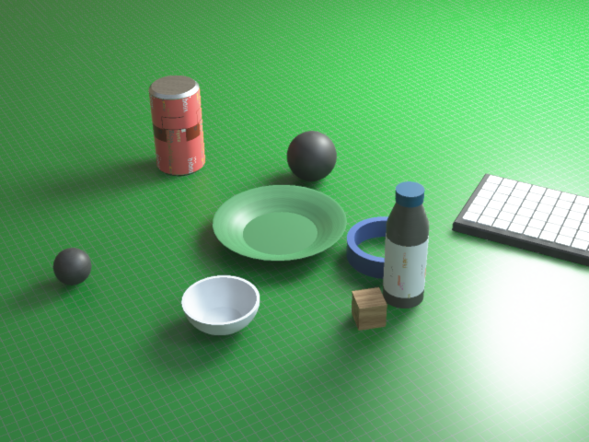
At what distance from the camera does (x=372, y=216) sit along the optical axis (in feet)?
3.895

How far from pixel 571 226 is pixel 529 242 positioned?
2.42 inches

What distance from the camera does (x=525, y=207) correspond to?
1.170 metres

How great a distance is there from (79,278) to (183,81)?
32.0cm

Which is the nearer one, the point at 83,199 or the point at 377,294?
the point at 377,294

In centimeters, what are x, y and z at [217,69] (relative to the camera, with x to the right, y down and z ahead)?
(-12.7, -25.0, 155.2)

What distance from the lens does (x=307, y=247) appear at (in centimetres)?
112.8

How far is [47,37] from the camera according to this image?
167.2 cm

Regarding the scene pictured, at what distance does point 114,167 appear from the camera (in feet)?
4.255

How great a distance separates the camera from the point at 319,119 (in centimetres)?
140.4

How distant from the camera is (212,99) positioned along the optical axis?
4.793 feet

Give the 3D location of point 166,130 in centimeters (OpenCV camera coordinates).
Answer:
(-16.8, -11.9, 123.3)

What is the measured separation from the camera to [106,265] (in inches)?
43.70

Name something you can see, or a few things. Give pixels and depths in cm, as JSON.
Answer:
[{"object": "bottle", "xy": [406, 248], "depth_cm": 99.1}, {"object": "bowl", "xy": [221, 304], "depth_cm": 103.9}]

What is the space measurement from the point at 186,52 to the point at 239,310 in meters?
0.706

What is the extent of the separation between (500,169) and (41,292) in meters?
0.622

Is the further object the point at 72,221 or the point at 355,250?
the point at 72,221

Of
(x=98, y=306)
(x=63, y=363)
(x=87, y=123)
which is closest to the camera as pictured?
(x=63, y=363)
